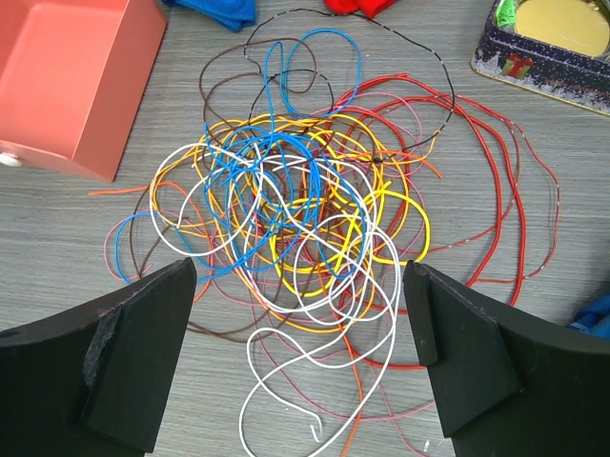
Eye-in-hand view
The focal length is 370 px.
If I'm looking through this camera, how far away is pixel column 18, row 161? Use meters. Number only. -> 0.350
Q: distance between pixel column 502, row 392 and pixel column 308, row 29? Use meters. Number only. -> 0.381
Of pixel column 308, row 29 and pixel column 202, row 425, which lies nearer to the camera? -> pixel column 202, row 425
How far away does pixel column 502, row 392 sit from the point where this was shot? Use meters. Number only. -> 0.079
